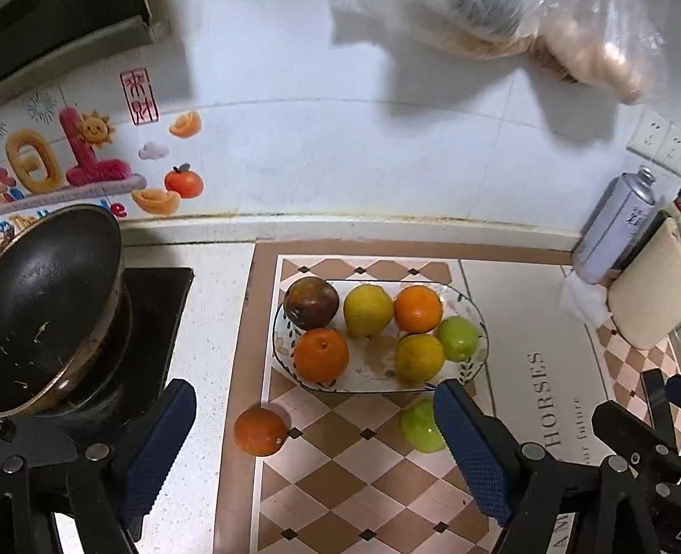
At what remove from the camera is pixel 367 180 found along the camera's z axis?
46.5cm

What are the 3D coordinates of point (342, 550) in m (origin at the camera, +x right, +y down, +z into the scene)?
(0.010, 0.287, 0.267)

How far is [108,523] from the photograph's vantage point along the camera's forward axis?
0.04m

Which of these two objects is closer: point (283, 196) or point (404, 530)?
point (404, 530)

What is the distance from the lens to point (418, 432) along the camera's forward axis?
0.32 metres

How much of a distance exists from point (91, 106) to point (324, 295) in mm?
413

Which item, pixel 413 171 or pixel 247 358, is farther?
pixel 413 171

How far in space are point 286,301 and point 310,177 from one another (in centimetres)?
18.3

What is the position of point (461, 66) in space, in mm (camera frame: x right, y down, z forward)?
(149, -249, 323)

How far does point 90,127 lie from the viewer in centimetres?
34.0

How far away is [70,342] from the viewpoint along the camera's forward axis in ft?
1.09

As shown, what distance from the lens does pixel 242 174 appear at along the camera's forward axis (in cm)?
44.4

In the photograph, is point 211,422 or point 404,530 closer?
point 404,530

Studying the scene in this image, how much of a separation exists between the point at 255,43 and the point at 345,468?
0.48m

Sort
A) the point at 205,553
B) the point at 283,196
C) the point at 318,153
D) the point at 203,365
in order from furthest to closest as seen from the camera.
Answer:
the point at 283,196 > the point at 318,153 > the point at 203,365 > the point at 205,553

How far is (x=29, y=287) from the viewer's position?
34.4 centimetres

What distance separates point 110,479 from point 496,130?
0.50 m

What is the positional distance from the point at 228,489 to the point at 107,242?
0.33 metres

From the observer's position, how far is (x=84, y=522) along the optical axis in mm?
39

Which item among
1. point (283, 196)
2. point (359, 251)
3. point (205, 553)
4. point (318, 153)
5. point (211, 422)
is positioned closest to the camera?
point (205, 553)

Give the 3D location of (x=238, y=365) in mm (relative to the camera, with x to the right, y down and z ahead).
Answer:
(-128, 111, 397)

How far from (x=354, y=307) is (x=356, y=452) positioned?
169 mm

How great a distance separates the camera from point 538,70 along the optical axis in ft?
1.02
